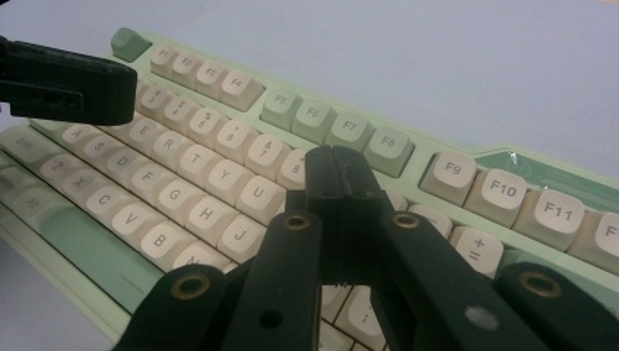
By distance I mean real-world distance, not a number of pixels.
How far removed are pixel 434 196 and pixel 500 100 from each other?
10.8 cm

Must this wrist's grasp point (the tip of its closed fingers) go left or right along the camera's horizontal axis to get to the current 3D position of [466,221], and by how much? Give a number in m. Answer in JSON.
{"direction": "right", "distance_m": 0.052}

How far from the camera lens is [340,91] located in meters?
0.213

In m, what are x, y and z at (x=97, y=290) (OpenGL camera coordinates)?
(-0.086, -0.047, -0.128)

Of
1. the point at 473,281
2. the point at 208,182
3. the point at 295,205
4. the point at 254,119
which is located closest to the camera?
the point at 473,281

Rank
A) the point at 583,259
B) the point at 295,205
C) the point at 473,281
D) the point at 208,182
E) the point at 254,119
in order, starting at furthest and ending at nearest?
the point at 254,119, the point at 208,182, the point at 583,259, the point at 295,205, the point at 473,281

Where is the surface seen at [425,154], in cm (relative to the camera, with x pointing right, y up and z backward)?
(5.2, 0.9, -14.1)

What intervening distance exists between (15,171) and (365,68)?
0.212 m

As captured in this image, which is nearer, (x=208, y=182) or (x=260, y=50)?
(x=208, y=182)

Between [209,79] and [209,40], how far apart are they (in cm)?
10.7

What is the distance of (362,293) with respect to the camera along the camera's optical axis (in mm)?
110

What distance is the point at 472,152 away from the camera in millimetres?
141

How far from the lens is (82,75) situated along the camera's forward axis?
11.8 cm

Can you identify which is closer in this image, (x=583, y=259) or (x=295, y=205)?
(x=295, y=205)

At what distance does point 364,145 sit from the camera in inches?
5.56

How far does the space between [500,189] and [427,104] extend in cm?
9.4

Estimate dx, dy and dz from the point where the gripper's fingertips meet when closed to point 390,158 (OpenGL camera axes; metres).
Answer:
(0.025, 0.014, -0.021)

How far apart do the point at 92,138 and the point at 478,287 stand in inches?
7.26

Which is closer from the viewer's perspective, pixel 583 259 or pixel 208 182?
pixel 583 259

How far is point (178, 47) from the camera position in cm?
19.2

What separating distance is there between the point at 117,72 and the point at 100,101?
0.52 inches

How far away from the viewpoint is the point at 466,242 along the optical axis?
113 millimetres

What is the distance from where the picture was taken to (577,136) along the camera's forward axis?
176mm

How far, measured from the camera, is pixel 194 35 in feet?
0.861

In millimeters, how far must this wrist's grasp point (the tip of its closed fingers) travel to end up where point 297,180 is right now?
27

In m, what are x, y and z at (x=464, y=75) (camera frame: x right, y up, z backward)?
(0.104, 0.066, -0.210)

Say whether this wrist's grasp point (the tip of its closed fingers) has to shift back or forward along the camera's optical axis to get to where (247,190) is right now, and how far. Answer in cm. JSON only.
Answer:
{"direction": "forward", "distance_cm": 2.5}
